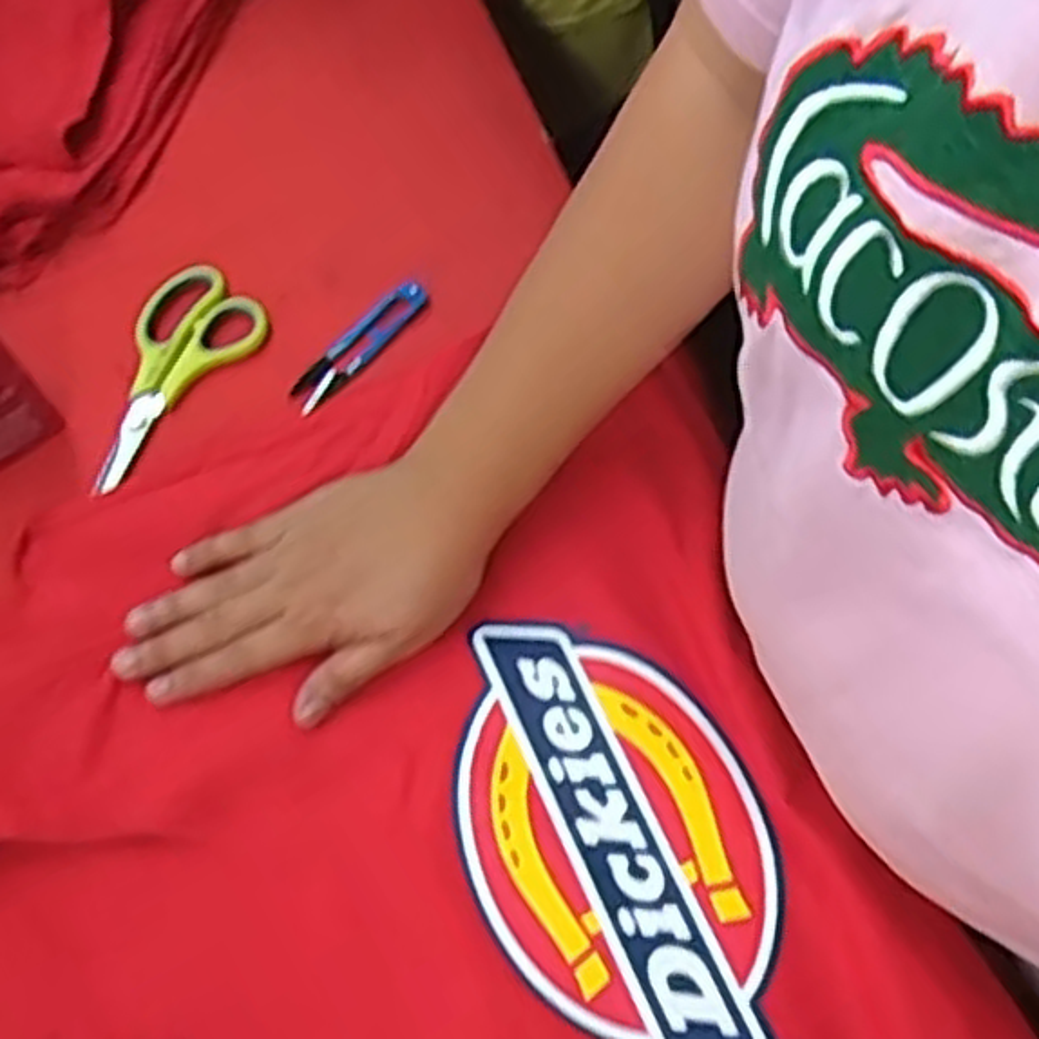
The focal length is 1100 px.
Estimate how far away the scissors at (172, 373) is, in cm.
64.6
